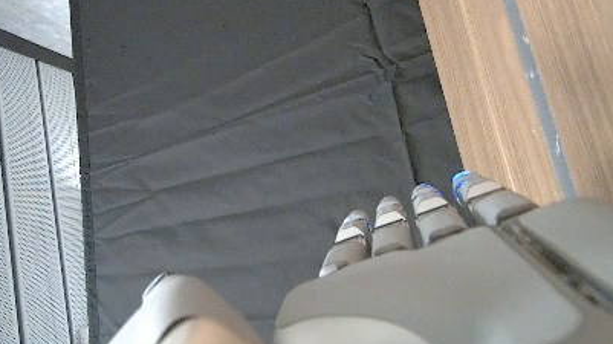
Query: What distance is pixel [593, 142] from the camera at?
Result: The camera is separated from pixel [593, 142] by 195 mm.
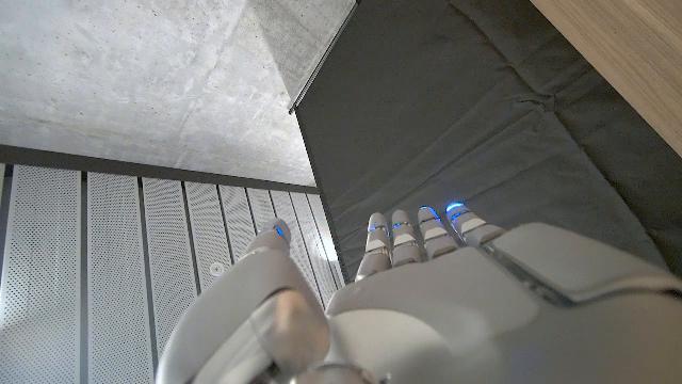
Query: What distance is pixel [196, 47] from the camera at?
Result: The camera is separated from pixel [196, 47] by 888 mm.
